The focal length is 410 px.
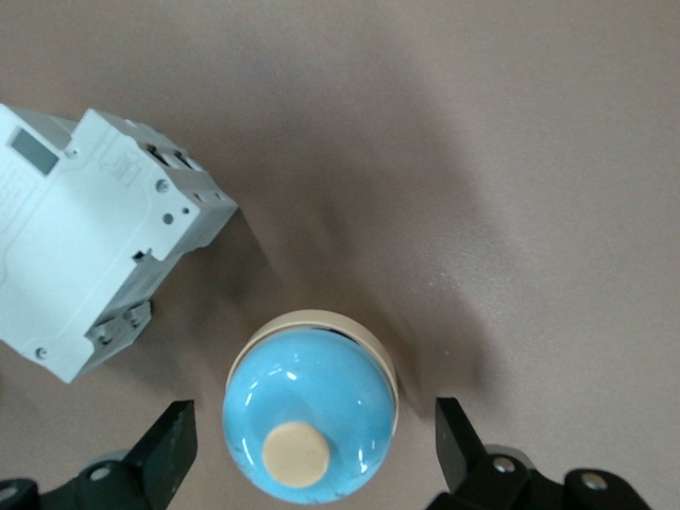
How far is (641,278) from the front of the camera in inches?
5.69

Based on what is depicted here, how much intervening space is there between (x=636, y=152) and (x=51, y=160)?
185mm

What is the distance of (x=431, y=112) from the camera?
14.1cm

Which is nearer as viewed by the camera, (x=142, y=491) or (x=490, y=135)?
(x=142, y=491)

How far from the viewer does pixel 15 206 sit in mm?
121

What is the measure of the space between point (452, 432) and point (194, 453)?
0.301 ft

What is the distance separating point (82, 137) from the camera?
11.6 cm

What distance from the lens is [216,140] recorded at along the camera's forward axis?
0.484 feet

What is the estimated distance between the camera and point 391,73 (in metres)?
0.14

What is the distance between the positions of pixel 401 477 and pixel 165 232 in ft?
0.42

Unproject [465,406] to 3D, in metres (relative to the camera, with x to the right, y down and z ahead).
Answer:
(0.047, 0.057, 0.156)

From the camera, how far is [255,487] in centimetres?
16.8

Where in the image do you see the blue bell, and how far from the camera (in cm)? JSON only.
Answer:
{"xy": [309, 415], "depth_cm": 12.0}

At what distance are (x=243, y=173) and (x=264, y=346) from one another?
0.06 metres

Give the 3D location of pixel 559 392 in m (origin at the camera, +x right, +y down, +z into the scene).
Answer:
(0.081, 0.051, 0.153)

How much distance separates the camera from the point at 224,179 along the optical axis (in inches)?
5.88

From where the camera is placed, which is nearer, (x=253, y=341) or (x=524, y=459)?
(x=524, y=459)

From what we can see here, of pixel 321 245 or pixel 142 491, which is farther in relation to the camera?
pixel 321 245
